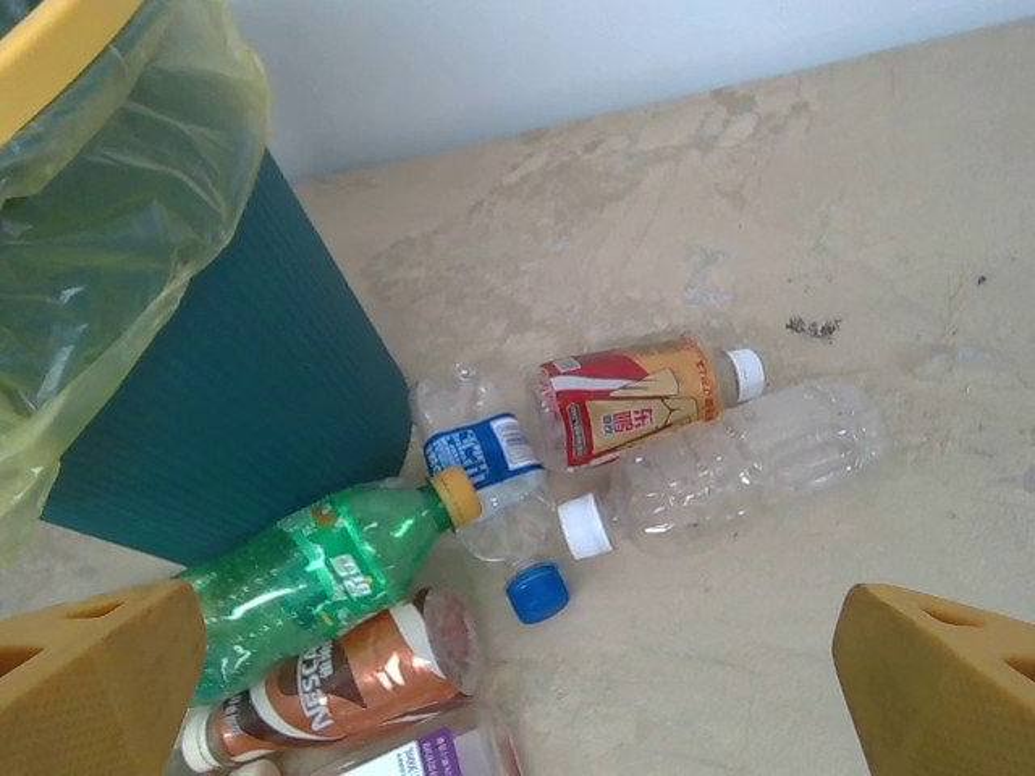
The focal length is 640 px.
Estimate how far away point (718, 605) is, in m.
0.326
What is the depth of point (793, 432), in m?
0.303
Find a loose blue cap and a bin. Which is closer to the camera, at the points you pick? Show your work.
Loose blue cap: at (534, 594), depth ≈ 32.7 cm
Bin: at (212, 380), depth ≈ 26.8 cm
Compare the depths: 26.8 < 32.7
Closer: bin
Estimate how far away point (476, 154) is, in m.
0.600
